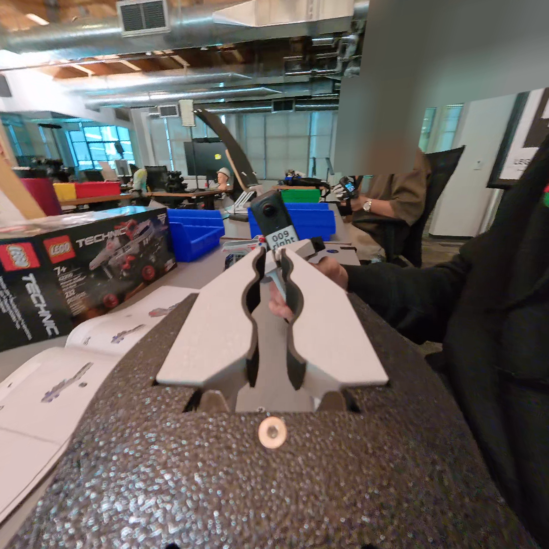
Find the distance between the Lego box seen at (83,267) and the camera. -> ~329 mm
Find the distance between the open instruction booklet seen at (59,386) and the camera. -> ~227 mm
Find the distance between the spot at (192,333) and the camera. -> ~78 mm
